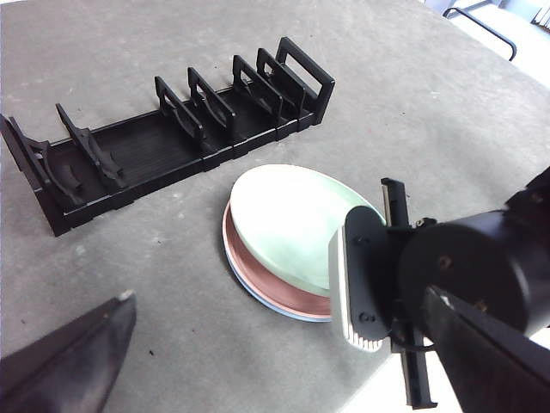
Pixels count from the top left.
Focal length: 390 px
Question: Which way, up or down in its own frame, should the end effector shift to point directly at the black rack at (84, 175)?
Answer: down

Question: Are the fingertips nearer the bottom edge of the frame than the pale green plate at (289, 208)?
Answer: yes

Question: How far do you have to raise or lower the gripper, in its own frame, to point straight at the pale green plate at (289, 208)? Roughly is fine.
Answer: 95 millimetres down

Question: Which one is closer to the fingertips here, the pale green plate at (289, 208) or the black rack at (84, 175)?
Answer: the pale green plate

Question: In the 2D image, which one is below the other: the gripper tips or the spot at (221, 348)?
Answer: the spot at (221, 348)

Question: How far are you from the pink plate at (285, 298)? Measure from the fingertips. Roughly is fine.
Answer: 300 millimetres

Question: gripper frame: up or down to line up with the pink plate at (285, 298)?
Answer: down

